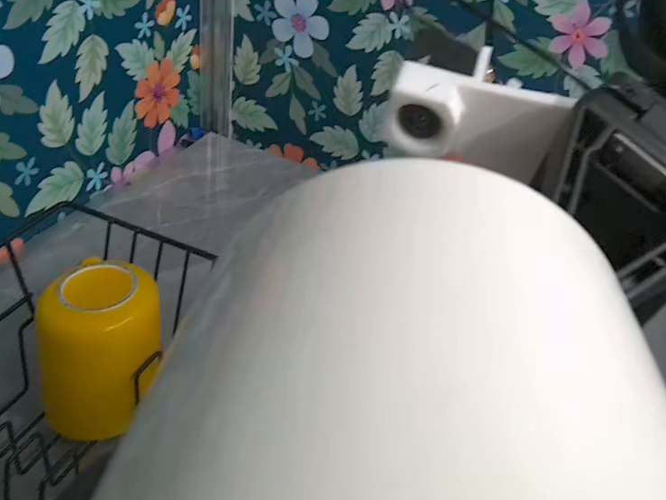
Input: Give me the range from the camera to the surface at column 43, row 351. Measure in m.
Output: It's 0.467 m away.
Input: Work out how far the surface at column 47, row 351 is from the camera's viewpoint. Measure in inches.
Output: Close to 18.3 in.
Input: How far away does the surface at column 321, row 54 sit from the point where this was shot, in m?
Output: The depth is 0.835 m.
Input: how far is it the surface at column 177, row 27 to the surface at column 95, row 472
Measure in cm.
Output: My estimate is 80.1 cm.
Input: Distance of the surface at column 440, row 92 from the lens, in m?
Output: About 0.247 m.
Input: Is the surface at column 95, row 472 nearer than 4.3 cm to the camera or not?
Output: No.
